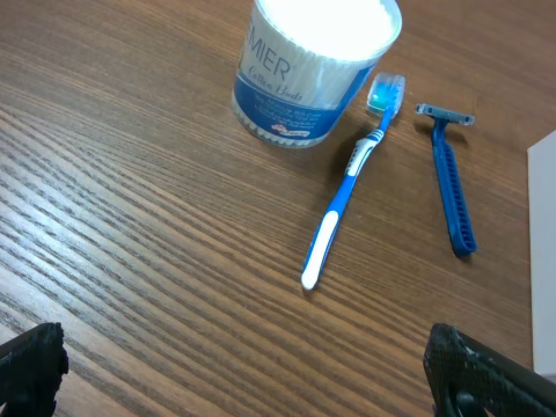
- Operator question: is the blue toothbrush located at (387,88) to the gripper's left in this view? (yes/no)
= no
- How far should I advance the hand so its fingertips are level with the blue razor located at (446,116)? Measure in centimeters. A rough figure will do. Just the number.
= 20
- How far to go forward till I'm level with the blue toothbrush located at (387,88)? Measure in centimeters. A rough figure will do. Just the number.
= 22
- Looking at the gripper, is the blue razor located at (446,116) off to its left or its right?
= right
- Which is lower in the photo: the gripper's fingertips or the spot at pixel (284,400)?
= the spot at pixel (284,400)
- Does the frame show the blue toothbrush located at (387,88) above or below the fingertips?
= above
